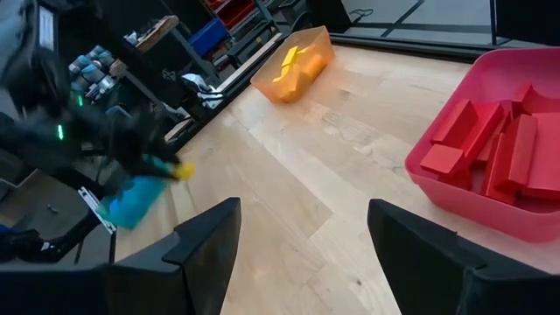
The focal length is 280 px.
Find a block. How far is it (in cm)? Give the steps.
Position in the image: (459, 122)
Edge pixels: (444, 117), (468, 134)
Apparent size = √((468 − 444)² + (134 − 117)²) = 29 px
Real size ≈ 3.2 cm
Distance from the camera = focal length × real size / apparent size = 280 × 3.2 / 29 = 30.9 cm
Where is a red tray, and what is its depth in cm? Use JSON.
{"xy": [508, 68], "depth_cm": 31.3}
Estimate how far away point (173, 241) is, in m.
0.07
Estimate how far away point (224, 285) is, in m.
0.08
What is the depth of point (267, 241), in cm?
41.4
